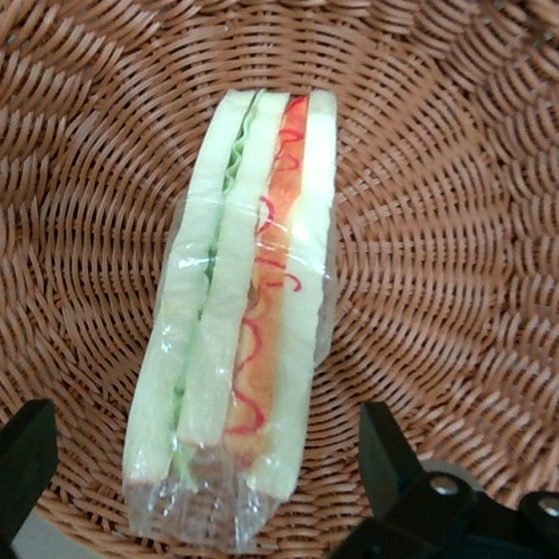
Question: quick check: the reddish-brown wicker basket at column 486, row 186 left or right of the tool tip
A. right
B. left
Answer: A

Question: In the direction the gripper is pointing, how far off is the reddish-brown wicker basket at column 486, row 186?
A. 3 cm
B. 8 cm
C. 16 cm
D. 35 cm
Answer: B

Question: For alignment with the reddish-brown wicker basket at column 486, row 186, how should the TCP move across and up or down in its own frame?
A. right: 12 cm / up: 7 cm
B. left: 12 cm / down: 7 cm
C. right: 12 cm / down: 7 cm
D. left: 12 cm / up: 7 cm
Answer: A

